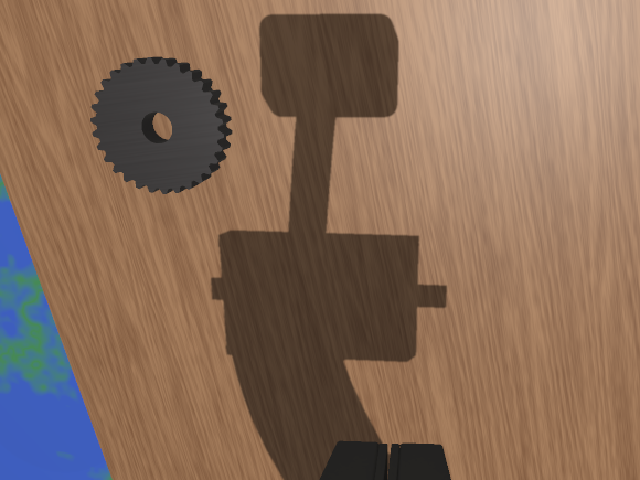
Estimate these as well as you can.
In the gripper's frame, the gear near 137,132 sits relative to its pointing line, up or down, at 52 millimetres up.
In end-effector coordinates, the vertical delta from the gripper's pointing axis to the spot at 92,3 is 105 millimetres up.
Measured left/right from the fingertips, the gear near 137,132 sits 118 millimetres left.
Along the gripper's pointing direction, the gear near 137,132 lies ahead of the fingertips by 167 millimetres.
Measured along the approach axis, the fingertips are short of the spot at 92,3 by 177 millimetres.
